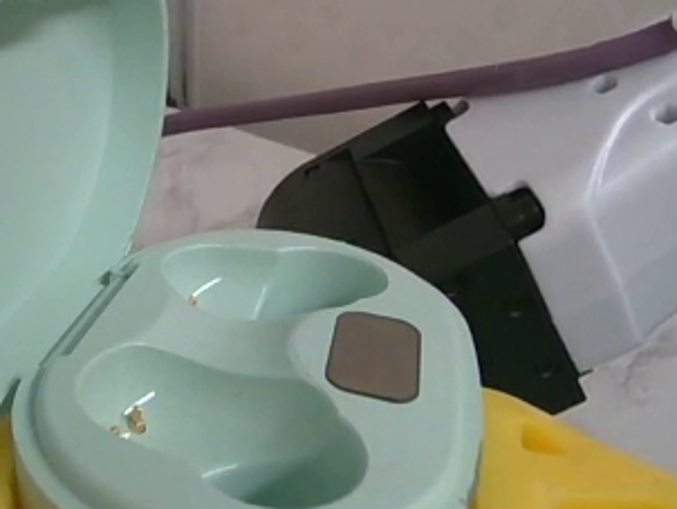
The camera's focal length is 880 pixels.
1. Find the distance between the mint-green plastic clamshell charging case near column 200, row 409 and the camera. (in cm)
Approximately 7.9 centimeters.
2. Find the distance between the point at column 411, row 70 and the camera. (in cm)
Approximately 82.8 centimeters.
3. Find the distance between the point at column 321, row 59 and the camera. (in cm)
Approximately 86.8 centimeters.
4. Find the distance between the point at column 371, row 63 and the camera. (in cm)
Approximately 84.3 centimeters.
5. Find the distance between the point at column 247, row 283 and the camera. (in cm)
Approximately 10.4 centimeters.
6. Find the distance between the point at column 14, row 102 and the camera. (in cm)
Approximately 8.3 centimeters.
